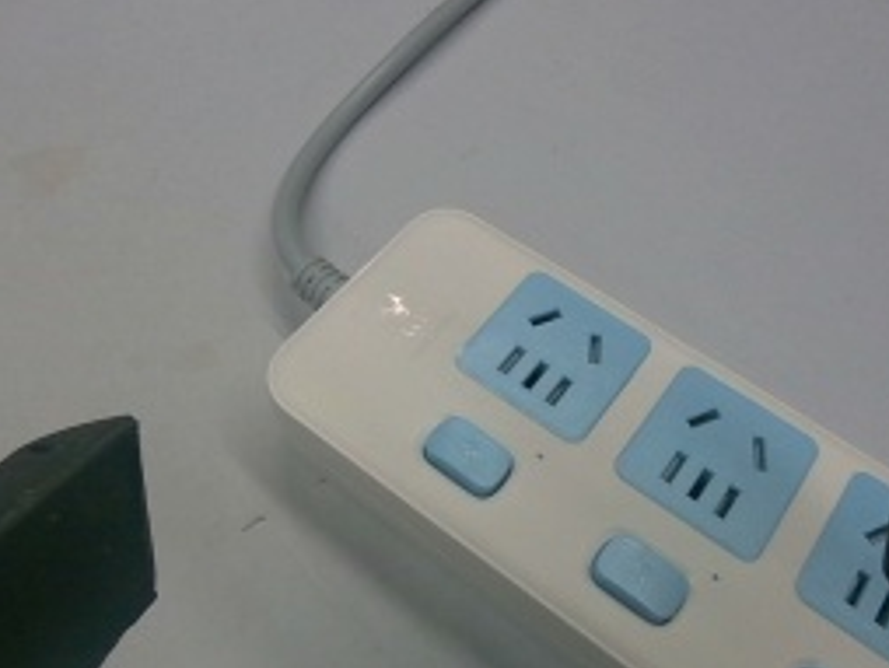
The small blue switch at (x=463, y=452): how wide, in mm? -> About 12 mm.
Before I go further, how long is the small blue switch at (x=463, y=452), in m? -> Roughly 0.018 m at its longest.
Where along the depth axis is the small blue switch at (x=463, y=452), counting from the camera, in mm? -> Roughly 160 mm.
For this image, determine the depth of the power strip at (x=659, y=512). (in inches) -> Close to 6.2 in.
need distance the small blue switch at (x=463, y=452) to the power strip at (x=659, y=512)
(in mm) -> I'd say 42 mm.
